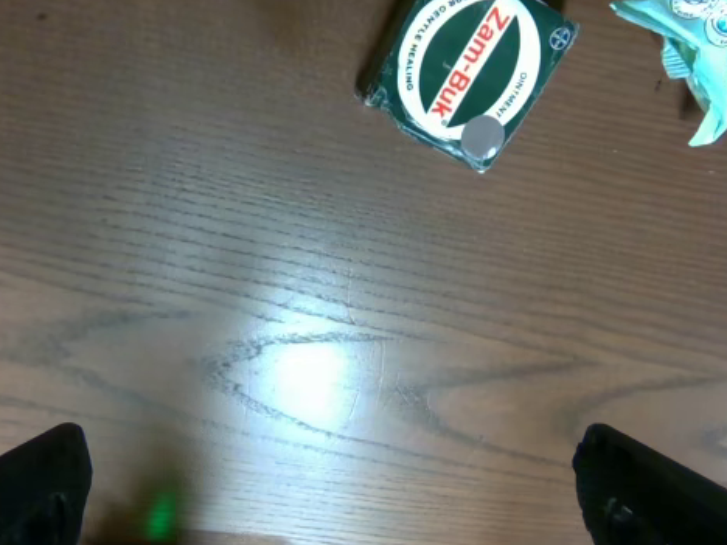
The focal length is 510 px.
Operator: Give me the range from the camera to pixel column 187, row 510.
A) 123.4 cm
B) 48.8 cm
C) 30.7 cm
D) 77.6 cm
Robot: C
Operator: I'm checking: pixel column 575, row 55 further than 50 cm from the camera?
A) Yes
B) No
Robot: B
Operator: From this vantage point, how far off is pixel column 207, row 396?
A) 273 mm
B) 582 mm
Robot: A
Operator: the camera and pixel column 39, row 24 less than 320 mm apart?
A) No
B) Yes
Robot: B
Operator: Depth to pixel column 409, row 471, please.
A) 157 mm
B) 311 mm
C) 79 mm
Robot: B
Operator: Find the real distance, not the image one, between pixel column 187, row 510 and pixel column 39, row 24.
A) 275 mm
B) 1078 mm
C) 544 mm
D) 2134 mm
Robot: A
